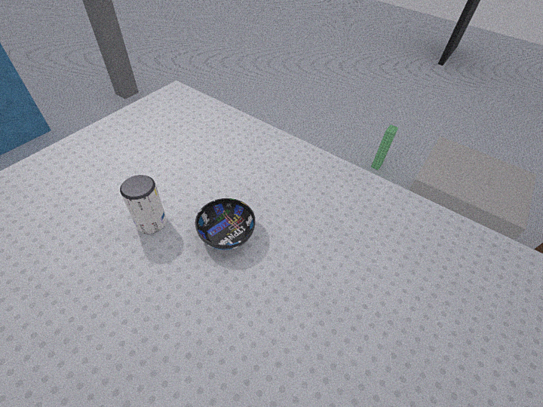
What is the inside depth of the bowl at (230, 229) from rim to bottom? 0.039 m
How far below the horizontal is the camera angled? 50 degrees
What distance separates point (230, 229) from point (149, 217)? 0.170 m
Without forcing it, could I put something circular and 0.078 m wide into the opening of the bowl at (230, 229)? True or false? true
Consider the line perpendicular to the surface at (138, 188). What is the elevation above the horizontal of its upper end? 90 degrees
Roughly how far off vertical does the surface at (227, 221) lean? 90 degrees
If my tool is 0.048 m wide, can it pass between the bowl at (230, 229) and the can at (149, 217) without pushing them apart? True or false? true
